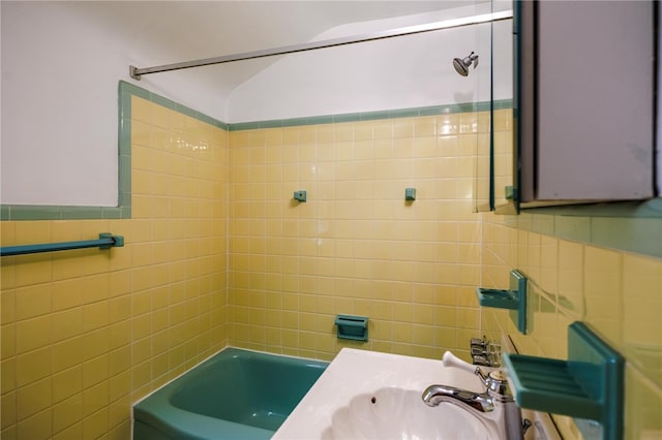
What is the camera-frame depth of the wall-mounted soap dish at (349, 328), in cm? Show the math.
Opposite edges: (335, 328), (368, 328)
Physical span parallel to the image plane ≈ 19.1 cm
Span in the image = 368 - 335 = 33 px
Focal length ≈ 300 px
Distance from the camera = focal length × physical span / span in the image = 300 × 19.1 / 33 = 173.6 cm
